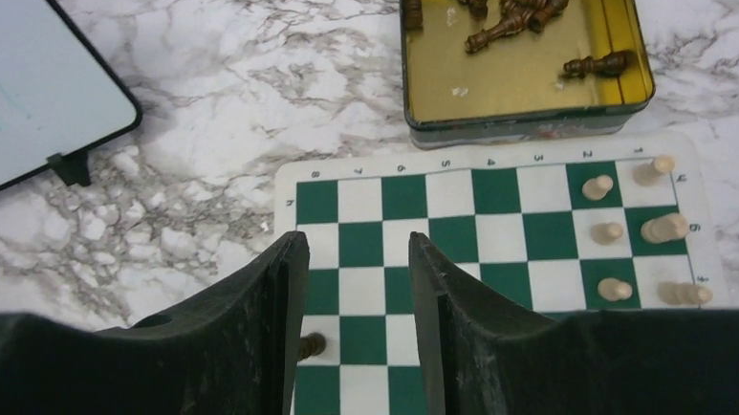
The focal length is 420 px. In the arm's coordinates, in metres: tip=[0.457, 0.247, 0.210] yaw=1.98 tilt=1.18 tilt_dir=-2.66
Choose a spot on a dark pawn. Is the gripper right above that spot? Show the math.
Dark pawn: at (606, 66)
Spot straight below the gripper: (408, 282)
Offset right in the picture ~ 0.164 m
Offset up in the picture ~ 0.160 m
Picture right, in the arm's axes = (cos(yaw), sin(yaw)) = (cos(1.98), sin(1.98)) = (-0.398, 0.917)
Picture up, in the arm's axes = (-sin(yaw), cos(yaw)) = (-0.917, -0.398)
Move = offset right * picture right + offset up * picture up = 0.164 * (-0.398, 0.917) + 0.160 * (-0.917, -0.398) = (-0.212, 0.087) m
Goal = tip + move = (0.457, 0.247) + (-0.212, 0.087) = (0.245, 0.334) m
Distance to move = sqrt((-0.212)**2 + 0.087**2) = 0.229 m
Lined up (within 0.02 m)? 0.229 >= 0.02, so no
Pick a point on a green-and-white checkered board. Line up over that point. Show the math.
Green-and-white checkered board: at (491, 197)
Spot straight below the gripper: (408, 282)
Offset right in the picture ~ 0.069 m
Offset up in the picture ~ 0.064 m
Picture right, in the arm's axes = (cos(yaw), sin(yaw)) = (cos(1.98), sin(1.98)) = (-0.398, 0.917)
Picture up, in the arm's axes = (-sin(yaw), cos(yaw)) = (-0.917, -0.398)
Move = offset right * picture right + offset up * picture up = 0.069 * (-0.398, 0.917) + 0.064 * (-0.917, -0.398) = (-0.086, 0.038) m
Goal = tip + move = (0.457, 0.247) + (-0.086, 0.038) = (0.371, 0.285) m
Distance to move = sqrt((-0.086)**2 + 0.038**2) = 0.094 m
Lined up to begin with (within 0.02 m)? 0.094 >= 0.02, so no
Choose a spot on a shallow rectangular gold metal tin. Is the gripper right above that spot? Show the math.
Shallow rectangular gold metal tin: at (491, 95)
Spot straight below the gripper: (408, 282)
Offset right in the picture ~ 0.076 m
Offset up in the picture ~ 0.151 m
Picture right, in the arm's axes = (cos(yaw), sin(yaw)) = (cos(1.98), sin(1.98)) = (-0.398, 0.917)
Picture up, in the arm's axes = (-sin(yaw), cos(yaw)) = (-0.917, -0.398)
Move = offset right * picture right + offset up * picture up = 0.076 * (-0.398, 0.917) + 0.151 * (-0.917, -0.398) = (-0.169, 0.010) m
Goal = tip + move = (0.457, 0.247) + (-0.169, 0.010) = (0.288, 0.257) m
Distance to move = sqrt((-0.169)**2 + 0.010**2) = 0.169 m
Lined up (within 0.02 m)? 0.169 >= 0.02, so no
